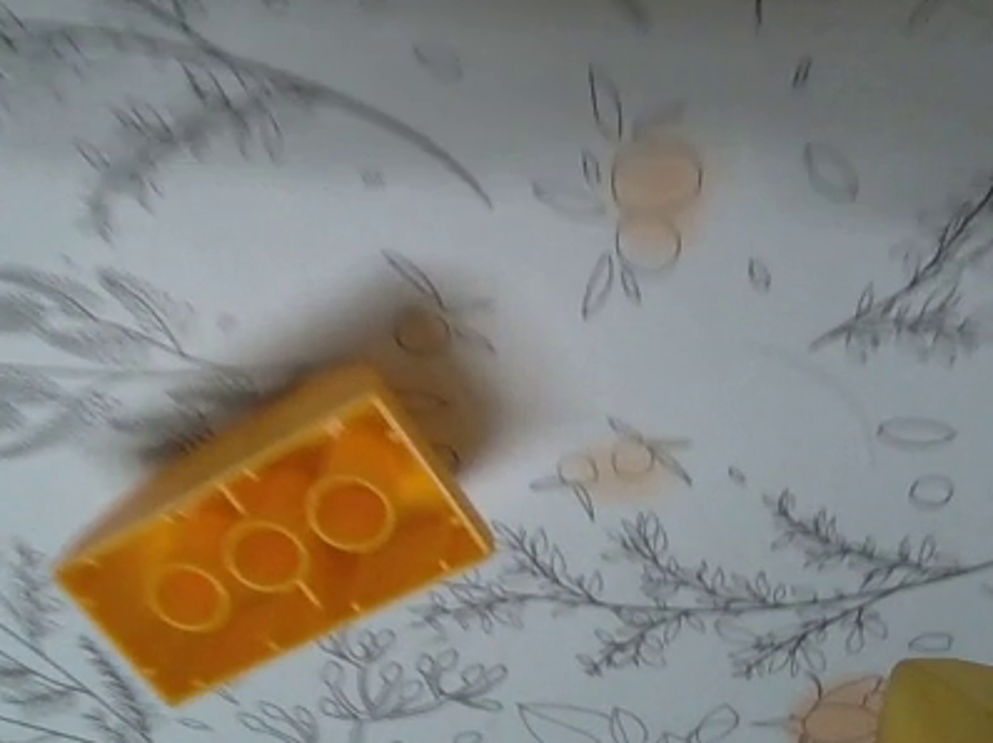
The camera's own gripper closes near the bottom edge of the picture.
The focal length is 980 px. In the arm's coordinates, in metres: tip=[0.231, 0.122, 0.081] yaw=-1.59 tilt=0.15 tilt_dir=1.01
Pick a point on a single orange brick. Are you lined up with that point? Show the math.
Single orange brick: pixel (273, 537)
Going straight down, the gripper lands at: (477, 408)
Error right in the picture ≈ -0.029 m
Error up in the picture ≈ -0.014 m
Picture right, in the arm's axes = (cos(yaw), sin(yaw)) = (cos(-1.59), sin(-1.59)) = (-0.019, -1.000)
Picture up, in the arm's axes = (-sin(yaw), cos(yaw)) = (1.000, -0.019)
Move = error right · picture right + error up · picture up = -0.029 · (-0.019, -1.000) + (-0.014) · (1.000, -0.019) = (-0.013, 0.029) m
New position = tip + move = (0.231, 0.122) + (-0.013, 0.029) = (0.218, 0.151) m
Distance to move = √((-0.013)² + 0.029²) = 0.032 m
Lined up (within 0.02 m)? 0.032 ≥ 0.02, so no
